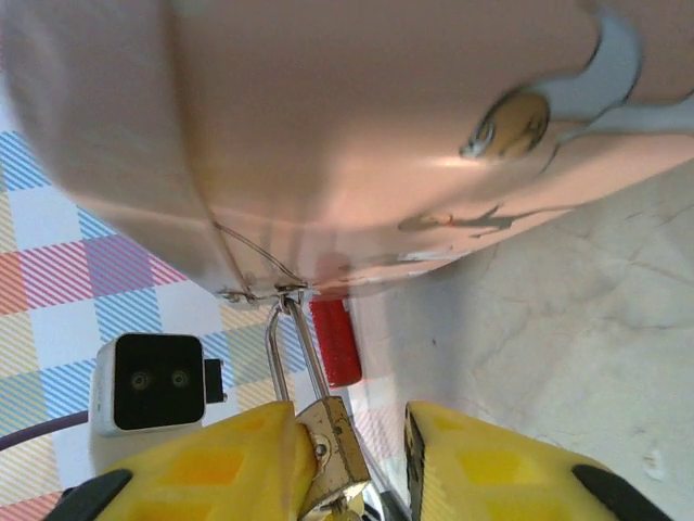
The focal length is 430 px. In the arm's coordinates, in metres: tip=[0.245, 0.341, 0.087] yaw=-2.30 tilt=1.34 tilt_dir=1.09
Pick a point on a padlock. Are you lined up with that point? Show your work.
Padlock: pixel (341, 480)
Where the gripper would land, going straight down: (638, 353)
Error right in the picture: about -0.001 m
Error up in the picture: about -0.030 m
Picture right, in the arm's axes = (cos(yaw), sin(yaw)) = (cos(-2.30), sin(-2.30)) = (-0.666, -0.746)
Picture up, in the arm's axes = (-sin(yaw), cos(yaw)) = (0.746, -0.666)
Move = error right * picture right + error up * picture up = -0.001 * (-0.666, -0.746) + (-0.030) * (0.746, -0.666) = (-0.022, 0.021) m
New position = tip + move = (0.245, 0.341) + (-0.022, 0.021) = (0.223, 0.362) m
Distance to move = sqrt((-0.022)^2 + 0.021^2) = 0.030 m
Lined up (within 0.02 m)? 0.030 >= 0.02, so no
